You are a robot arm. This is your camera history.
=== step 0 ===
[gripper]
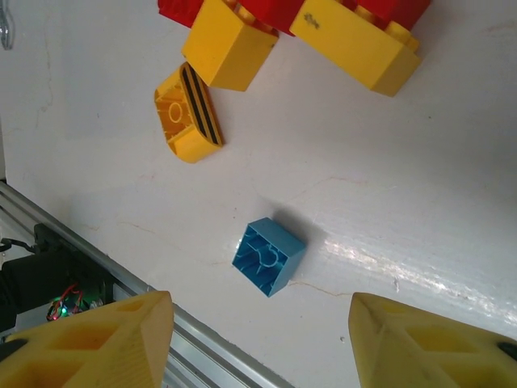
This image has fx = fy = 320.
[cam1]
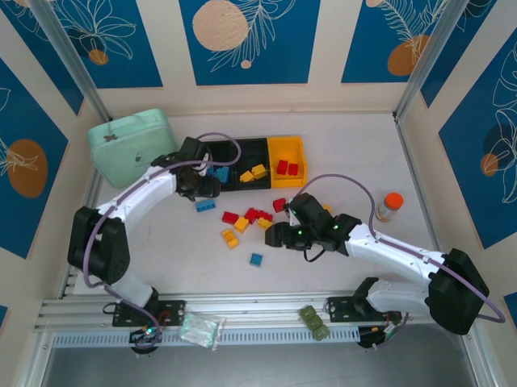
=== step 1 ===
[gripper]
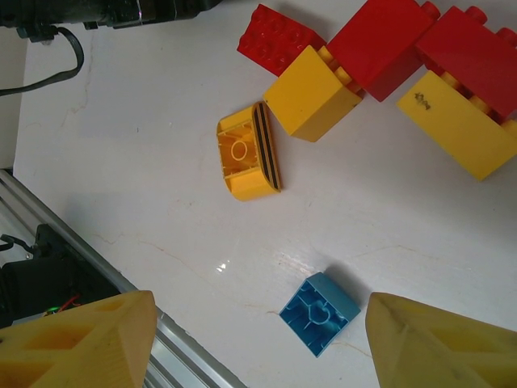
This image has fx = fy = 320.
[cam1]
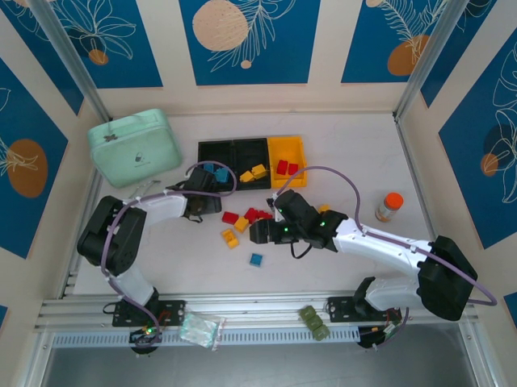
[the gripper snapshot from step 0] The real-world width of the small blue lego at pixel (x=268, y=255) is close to 0.037 m.
